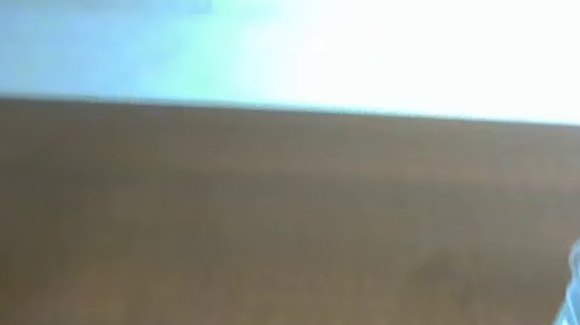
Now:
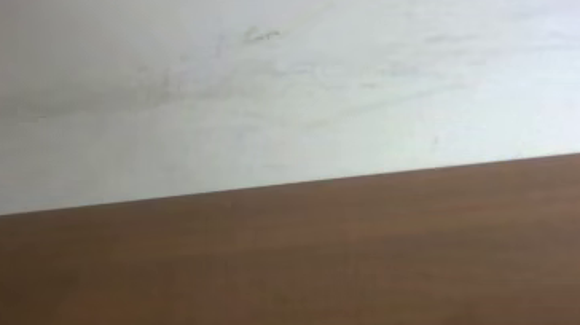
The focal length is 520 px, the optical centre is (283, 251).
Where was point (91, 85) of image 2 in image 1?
out of view
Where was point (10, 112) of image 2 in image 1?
[56, 1]
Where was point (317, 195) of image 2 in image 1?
[334, 126]
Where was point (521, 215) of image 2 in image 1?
[508, 179]
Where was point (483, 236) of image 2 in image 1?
[471, 194]
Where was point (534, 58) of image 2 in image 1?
[557, 30]
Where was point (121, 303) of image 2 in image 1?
[155, 207]
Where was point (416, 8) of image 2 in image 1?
out of view
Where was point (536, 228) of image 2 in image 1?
[517, 194]
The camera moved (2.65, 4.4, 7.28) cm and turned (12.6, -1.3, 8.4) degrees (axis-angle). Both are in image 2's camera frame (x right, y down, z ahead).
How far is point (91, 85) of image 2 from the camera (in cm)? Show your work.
Same point in image 1: out of view, so can't triangulate
Depth ≈ 56.5 cm
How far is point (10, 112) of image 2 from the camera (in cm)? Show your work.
Same point in image 1: (56, 1)
Lens distortion: small
Without the rotation = (56, 1) rotated by (-12.6, 1.3, -8.4) degrees = (61, 163)
Disparity in x = 61 - 10 = 51 px
Pixels from centre = 61 - 283 = -222 px
Depth = (focal length * move right - pixels from centre * move ahead) / disparity = (520 * 2.65 - (-222) * 7.28) / 51 = (1378 - (-1616.16)) / 51 = 2994.16 / 51 = 58.7 cm
